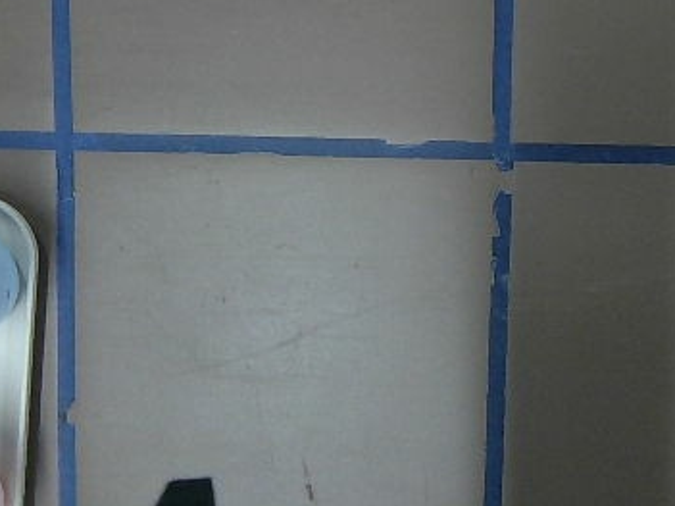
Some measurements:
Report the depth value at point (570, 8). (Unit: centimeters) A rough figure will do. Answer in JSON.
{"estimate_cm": 45}
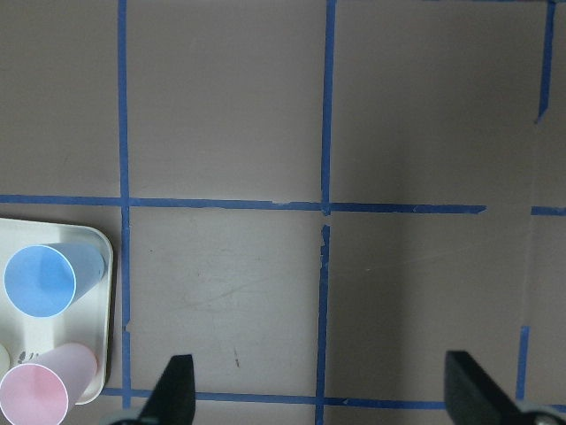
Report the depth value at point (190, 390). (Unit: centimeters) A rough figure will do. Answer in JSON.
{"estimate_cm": 14}
